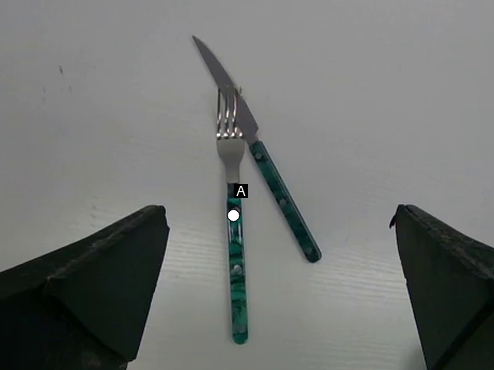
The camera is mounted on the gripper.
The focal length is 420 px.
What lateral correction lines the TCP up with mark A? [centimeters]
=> The arm's lateral step to align the jaws with mark A is 4.6 cm left.
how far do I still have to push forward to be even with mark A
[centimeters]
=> Looking down the gripper's axis, the fingertips are behind mark A by 10.5 cm.
